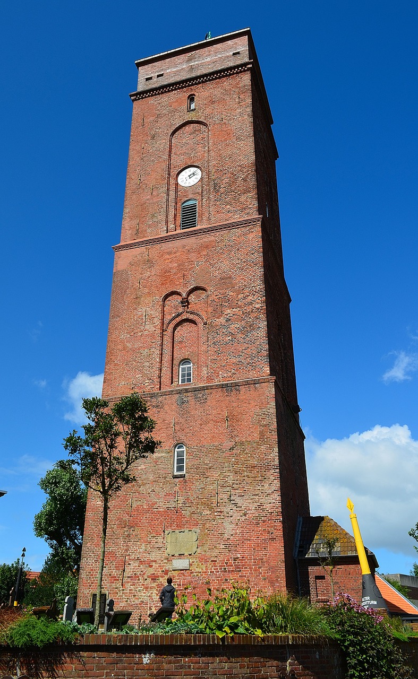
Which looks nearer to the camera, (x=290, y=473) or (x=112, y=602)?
(x=112, y=602)

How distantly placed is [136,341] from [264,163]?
34.9ft

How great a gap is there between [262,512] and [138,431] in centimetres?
466

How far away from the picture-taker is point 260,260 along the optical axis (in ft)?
63.5

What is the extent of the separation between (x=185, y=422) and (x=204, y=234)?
282 inches

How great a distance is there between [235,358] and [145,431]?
15.5 feet

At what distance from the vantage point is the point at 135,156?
24109 millimetres

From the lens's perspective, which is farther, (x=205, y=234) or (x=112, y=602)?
(x=205, y=234)

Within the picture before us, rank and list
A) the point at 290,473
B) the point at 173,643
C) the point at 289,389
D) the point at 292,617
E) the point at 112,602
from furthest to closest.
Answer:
the point at 289,389
the point at 290,473
the point at 112,602
the point at 292,617
the point at 173,643

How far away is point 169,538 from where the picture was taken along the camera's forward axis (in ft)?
52.7

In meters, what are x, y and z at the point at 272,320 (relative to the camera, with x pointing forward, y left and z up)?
(19.73, -2.21, 0.68)

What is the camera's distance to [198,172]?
22.7m

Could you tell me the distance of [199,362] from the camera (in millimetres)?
18609

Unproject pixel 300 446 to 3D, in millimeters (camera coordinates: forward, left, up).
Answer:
(21672, -3521, -4101)

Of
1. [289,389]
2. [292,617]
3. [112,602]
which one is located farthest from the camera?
[289,389]

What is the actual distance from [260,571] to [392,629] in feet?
11.4

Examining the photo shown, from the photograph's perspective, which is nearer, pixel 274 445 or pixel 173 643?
pixel 173 643

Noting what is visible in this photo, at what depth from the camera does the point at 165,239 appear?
21.2m

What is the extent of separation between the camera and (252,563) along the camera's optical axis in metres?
15.0

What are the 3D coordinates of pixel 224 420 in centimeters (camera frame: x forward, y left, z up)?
(1708, -47, -245)

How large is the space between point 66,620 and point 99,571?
7.92ft

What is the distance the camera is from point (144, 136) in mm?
24500

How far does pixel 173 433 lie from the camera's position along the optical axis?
1741 centimetres
